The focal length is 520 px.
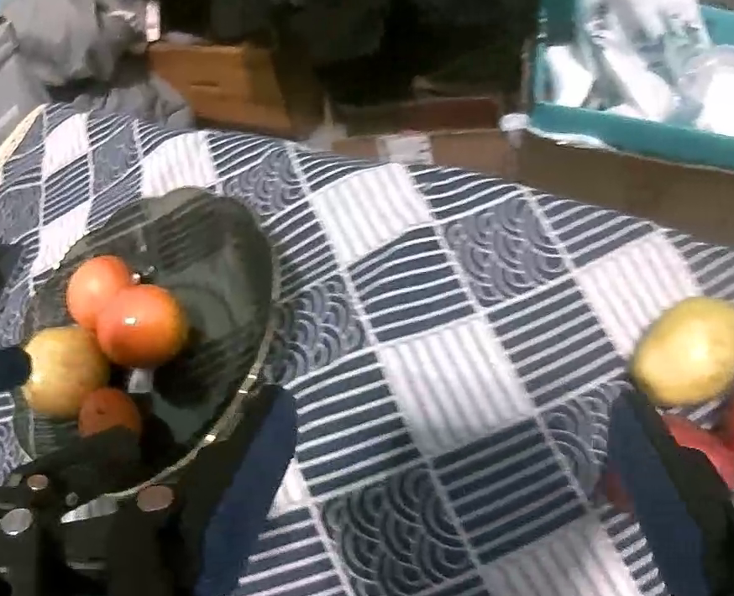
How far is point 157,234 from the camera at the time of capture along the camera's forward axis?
16.47 inches

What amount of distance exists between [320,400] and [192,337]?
12.7 cm

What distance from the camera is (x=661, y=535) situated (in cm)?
7.6

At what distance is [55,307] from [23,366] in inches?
8.61

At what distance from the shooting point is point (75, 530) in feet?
0.252

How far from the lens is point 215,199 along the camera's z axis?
1.271ft

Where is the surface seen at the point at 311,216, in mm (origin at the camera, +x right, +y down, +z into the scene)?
(-42, -60, 387)

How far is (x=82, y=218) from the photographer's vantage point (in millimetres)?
458

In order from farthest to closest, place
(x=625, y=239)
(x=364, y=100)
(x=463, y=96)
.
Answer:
(x=364, y=100) > (x=463, y=96) > (x=625, y=239)

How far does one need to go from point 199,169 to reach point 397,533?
346mm

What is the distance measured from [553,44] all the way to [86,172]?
559 millimetres

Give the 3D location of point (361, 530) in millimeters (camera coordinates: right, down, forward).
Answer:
(-7, 130, 271)

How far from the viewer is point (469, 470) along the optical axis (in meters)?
0.286

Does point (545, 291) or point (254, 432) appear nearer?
point (254, 432)

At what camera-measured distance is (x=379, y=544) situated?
10.51 inches

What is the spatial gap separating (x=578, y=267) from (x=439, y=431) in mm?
147

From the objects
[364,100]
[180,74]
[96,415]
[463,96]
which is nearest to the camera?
[96,415]

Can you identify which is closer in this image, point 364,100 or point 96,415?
point 96,415

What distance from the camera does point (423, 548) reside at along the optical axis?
266mm

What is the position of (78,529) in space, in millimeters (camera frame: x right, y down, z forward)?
(-54, 42, 77)

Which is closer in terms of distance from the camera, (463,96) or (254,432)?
(254,432)

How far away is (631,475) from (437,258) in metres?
0.263

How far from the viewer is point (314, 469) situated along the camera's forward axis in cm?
28.4
